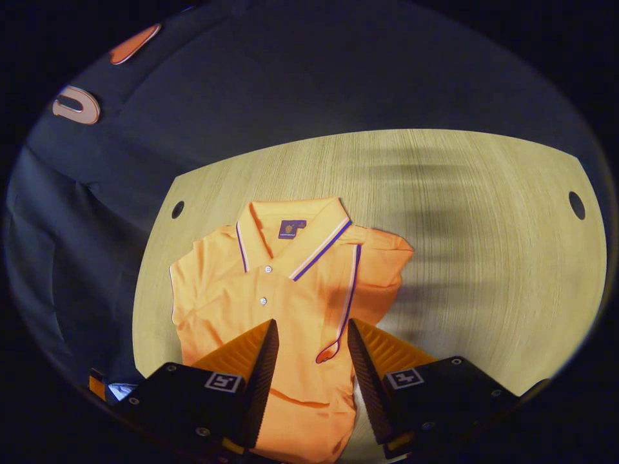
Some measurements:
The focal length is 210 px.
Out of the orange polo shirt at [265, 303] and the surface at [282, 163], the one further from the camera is the surface at [282, 163].
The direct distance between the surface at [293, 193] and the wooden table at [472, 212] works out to 260 mm.
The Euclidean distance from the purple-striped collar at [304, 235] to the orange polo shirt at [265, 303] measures 112 mm.
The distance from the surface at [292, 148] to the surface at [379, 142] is 160 mm.
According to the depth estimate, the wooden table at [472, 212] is 196 mm from the camera.
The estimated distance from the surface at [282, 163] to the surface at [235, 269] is 224 mm.
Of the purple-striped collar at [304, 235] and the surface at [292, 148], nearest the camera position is the purple-striped collar at [304, 235].
